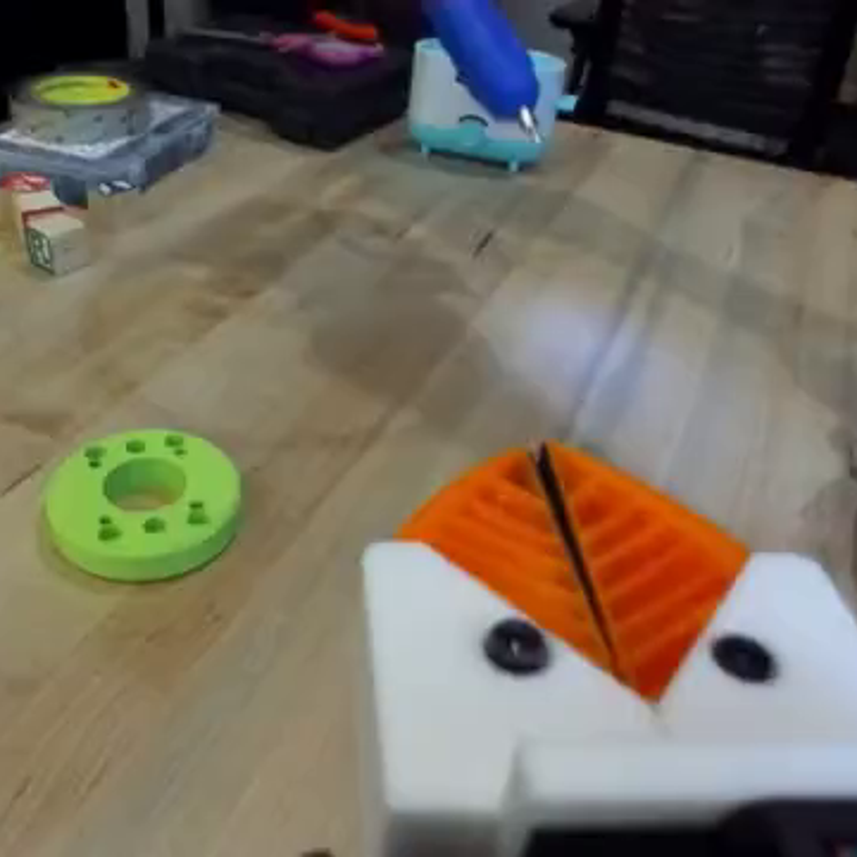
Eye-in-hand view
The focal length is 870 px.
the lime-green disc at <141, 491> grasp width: 8.6 cm
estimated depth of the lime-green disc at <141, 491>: 41.7 cm
